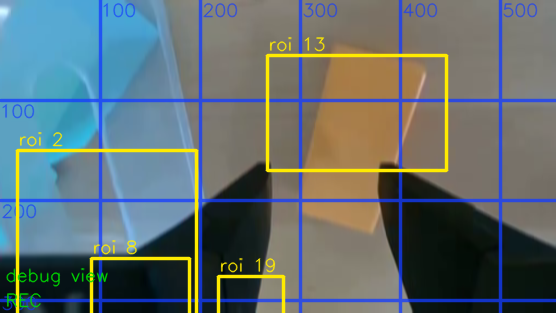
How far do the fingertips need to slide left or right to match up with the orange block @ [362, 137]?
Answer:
right by 1.2 centimeters
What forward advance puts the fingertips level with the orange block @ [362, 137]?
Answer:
around 1.4 centimeters
